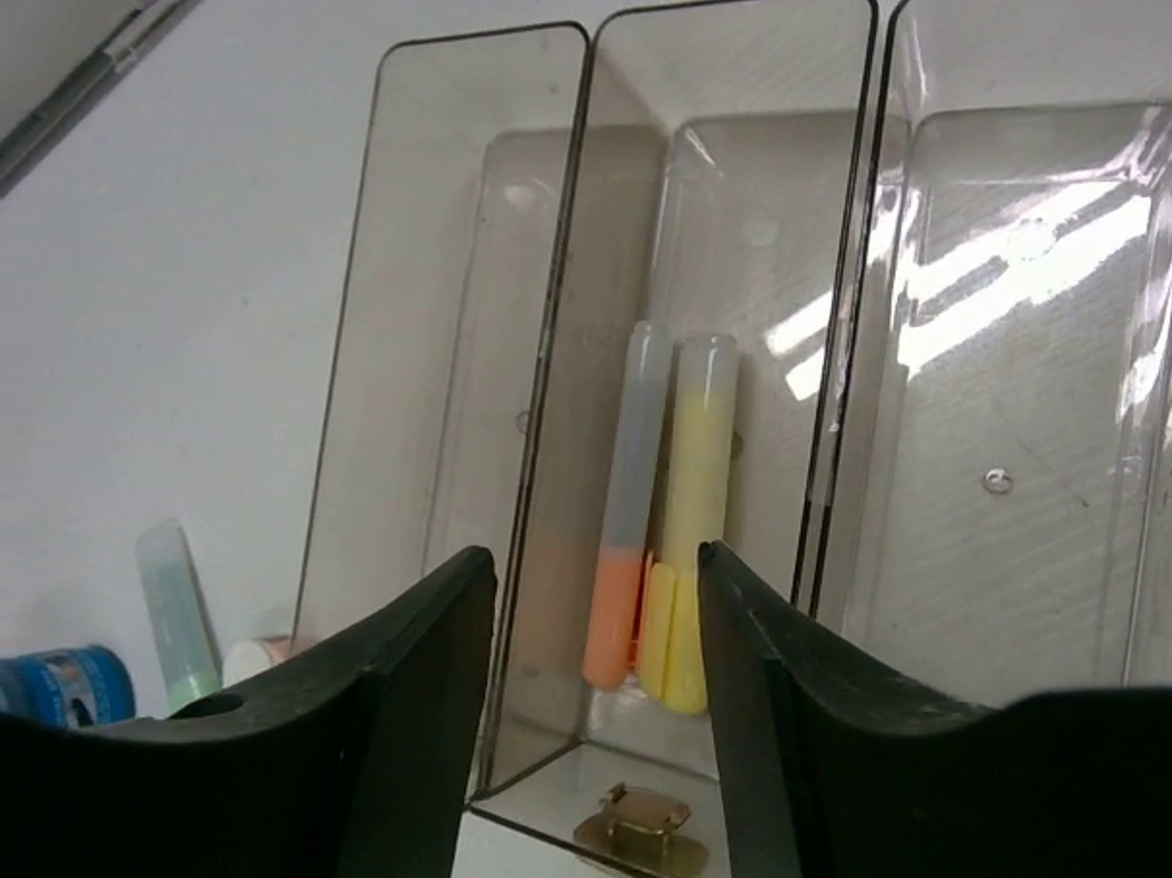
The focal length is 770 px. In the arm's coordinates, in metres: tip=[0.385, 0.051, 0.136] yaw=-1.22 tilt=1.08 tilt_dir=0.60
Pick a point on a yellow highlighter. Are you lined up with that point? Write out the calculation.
Yellow highlighter: at (693, 517)
Going straight down, the gripper lands at: (752, 564)
Error right in the picture ≈ -0.012 m
Error up in the picture ≈ 0.014 m
Picture right, in the arm's axes = (cos(yaw), sin(yaw)) = (cos(-1.22), sin(-1.22)) = (0.344, -0.939)
Picture up, in the arm's axes = (-sin(yaw), cos(yaw)) = (0.939, 0.344)
Move = error right · picture right + error up · picture up = -0.012 · (0.344, -0.939) + 0.014 · (0.939, 0.344) = (0.009, 0.016) m
Goal = tip + move = (0.385, 0.051) + (0.009, 0.016) = (0.394, 0.067) m
Distance to move = √(0.009² + 0.016²) = 0.018 m
Lined up (within 0.02 m)? 0.018 < 0.02, so yes
